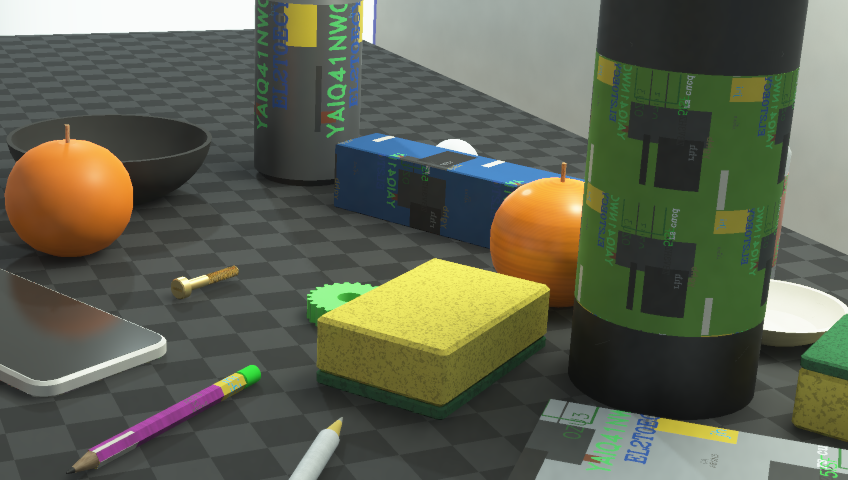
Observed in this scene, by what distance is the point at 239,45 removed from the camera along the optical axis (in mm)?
1416

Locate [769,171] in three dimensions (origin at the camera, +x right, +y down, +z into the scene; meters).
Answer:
(0.147, -0.029, 0.550)

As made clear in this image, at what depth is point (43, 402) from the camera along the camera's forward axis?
562mm

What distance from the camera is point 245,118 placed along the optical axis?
1.09 m

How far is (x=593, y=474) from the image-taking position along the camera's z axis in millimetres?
501

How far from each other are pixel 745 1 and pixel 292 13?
40.8 cm

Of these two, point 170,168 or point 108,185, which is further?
point 170,168

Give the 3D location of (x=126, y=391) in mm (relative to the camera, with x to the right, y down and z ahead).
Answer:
(-133, 68, 576)

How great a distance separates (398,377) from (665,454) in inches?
4.77

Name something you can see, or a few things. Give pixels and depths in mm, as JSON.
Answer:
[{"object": "pencil", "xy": [166, 420], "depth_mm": 537}, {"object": "bolt", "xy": [187, 286], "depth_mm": 682}]

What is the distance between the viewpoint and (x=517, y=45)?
128.6 centimetres

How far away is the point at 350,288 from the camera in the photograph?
68.3 centimetres

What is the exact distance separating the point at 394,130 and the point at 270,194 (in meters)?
0.22

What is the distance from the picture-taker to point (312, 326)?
25.91 inches

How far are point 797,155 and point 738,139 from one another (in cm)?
42.0

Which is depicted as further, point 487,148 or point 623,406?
point 487,148

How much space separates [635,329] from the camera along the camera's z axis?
0.57 meters

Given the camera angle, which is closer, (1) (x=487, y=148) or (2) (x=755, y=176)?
(2) (x=755, y=176)
